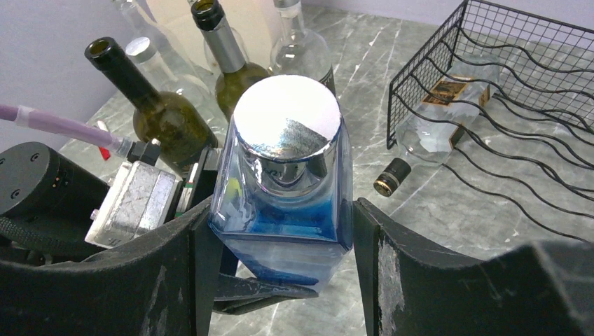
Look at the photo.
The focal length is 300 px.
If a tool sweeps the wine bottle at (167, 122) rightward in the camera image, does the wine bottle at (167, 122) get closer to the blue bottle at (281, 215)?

yes

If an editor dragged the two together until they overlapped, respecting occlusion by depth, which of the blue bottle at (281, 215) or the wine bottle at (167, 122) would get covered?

the wine bottle

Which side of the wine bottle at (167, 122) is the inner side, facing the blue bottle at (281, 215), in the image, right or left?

right

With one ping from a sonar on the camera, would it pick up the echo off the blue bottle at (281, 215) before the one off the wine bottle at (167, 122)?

yes

